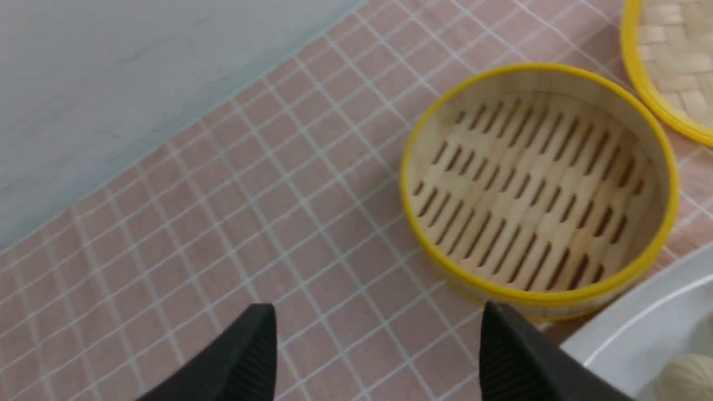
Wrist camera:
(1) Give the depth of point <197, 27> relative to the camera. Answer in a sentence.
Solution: It's about 548 millimeters away.
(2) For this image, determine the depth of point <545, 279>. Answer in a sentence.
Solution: I'd estimate 421 millimeters.
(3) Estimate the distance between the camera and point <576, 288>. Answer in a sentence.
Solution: The depth is 413 millimeters.
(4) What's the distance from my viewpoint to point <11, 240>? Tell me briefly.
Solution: Approximately 628 millimeters.
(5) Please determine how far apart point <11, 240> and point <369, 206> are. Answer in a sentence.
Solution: I get 458 millimeters.
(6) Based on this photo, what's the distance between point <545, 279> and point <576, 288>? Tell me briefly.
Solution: Roughly 25 millimeters.
